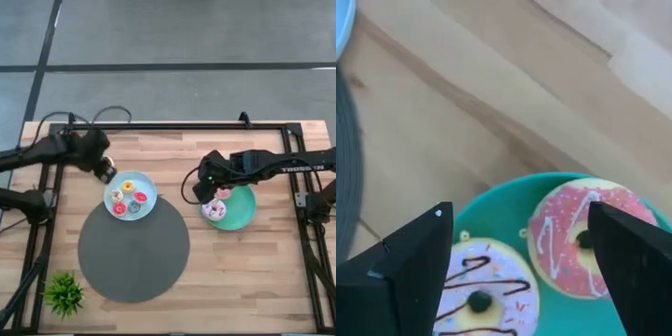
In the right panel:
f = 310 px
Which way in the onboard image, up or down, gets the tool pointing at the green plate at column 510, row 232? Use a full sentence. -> To line up on the green plate at column 510, row 232, the camera view shows the gripper should go down.
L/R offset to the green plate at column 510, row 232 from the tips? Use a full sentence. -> The TCP must translate sideways to align with the green plate at column 510, row 232, by 0.3 cm to the left.
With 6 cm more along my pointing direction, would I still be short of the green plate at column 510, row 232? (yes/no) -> yes
